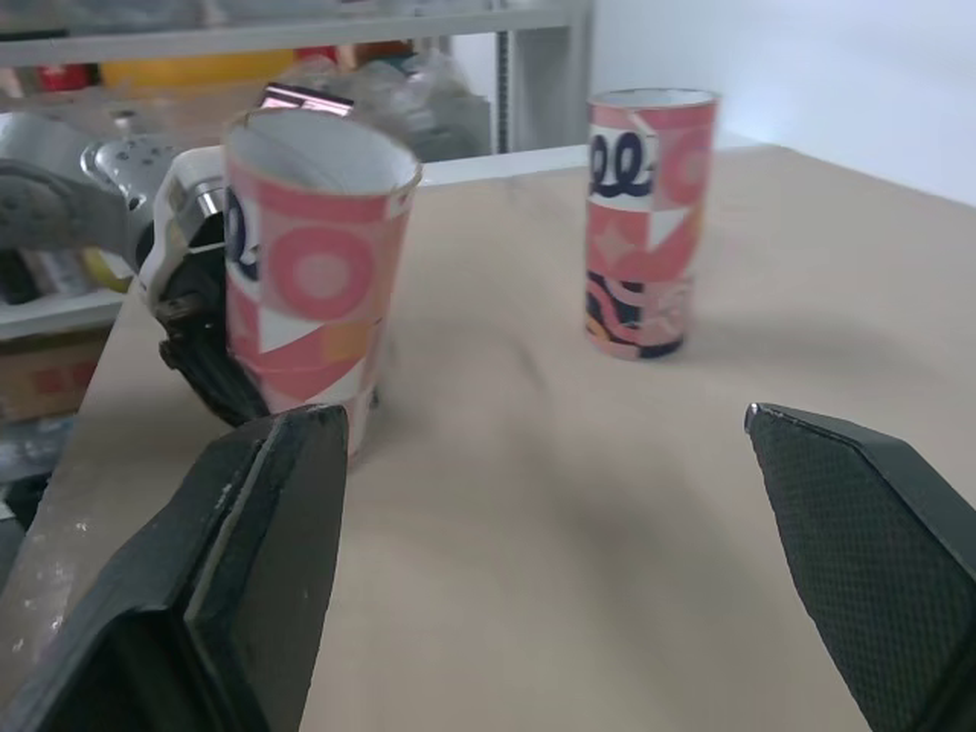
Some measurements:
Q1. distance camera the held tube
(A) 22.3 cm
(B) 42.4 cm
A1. A

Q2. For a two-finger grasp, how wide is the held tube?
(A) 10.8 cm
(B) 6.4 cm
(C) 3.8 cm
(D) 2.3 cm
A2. B

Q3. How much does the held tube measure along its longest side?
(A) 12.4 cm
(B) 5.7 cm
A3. A

